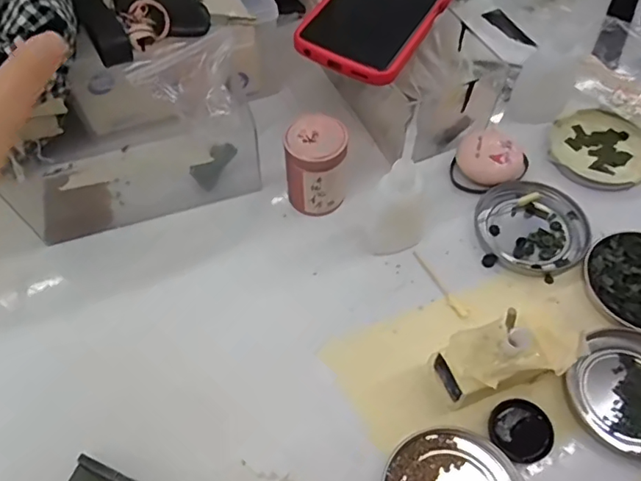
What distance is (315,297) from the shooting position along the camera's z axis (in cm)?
37.2

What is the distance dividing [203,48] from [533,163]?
0.955 ft

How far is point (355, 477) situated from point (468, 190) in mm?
230

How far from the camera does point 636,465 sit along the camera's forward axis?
311 millimetres

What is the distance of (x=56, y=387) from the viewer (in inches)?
13.29

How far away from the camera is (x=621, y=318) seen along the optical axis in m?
0.35

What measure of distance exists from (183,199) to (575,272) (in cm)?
29.6

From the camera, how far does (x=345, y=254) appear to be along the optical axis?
1.284 feet

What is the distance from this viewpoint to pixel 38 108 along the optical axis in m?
0.39

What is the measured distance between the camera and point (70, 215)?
0.41m

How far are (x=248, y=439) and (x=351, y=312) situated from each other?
0.11 meters

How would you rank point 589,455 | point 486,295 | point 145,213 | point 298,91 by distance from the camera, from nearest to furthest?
point 589,455
point 486,295
point 145,213
point 298,91

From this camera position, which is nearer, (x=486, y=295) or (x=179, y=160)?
(x=486, y=295)

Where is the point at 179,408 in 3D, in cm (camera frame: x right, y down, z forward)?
(-9.0, 10.8, 33.4)

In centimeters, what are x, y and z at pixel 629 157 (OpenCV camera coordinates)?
(24.9, -6.7, 44.0)

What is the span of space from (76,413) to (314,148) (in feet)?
0.76

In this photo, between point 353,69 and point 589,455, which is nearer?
point 589,455

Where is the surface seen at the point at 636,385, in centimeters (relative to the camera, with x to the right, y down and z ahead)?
(19.7, 9.0, 33.7)

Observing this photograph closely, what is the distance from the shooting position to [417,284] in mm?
376

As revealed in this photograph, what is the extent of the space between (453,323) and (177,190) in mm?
234

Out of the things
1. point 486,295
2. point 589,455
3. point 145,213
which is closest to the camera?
point 589,455

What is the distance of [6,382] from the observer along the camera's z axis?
0.33 meters

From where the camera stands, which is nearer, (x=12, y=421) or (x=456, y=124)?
(x=12, y=421)
